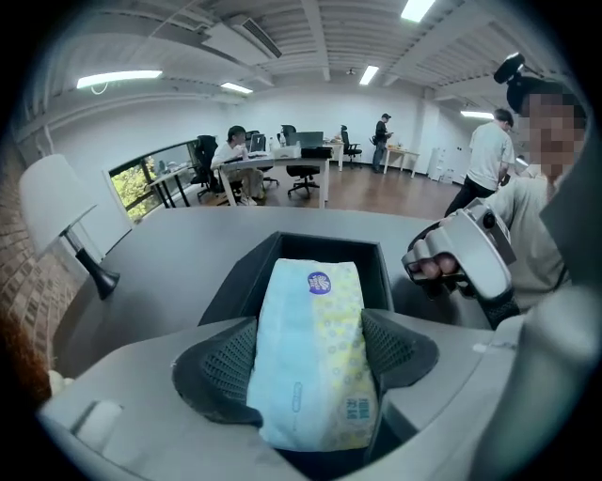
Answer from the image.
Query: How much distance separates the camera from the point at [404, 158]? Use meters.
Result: Around 3.25 m.
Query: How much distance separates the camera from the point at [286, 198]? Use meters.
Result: Around 2.18 m.
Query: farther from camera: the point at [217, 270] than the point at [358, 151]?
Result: No.
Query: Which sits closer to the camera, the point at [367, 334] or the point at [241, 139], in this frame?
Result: The point at [367, 334].
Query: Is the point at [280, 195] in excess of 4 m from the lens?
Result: No.
